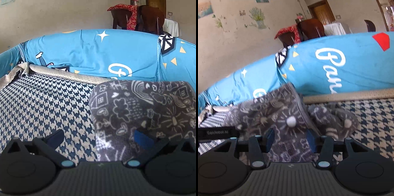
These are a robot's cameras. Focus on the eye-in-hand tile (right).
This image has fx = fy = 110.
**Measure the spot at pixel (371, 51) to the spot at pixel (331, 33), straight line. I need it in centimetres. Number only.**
154

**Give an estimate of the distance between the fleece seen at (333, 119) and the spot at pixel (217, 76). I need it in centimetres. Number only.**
140

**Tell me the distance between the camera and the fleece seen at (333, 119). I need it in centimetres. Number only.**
17

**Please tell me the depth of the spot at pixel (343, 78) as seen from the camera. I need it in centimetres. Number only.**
29

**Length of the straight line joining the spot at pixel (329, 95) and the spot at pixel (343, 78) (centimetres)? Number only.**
6

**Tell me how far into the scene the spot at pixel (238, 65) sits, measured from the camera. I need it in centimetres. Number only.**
131

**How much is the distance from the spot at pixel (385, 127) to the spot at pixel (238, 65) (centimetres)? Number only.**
155

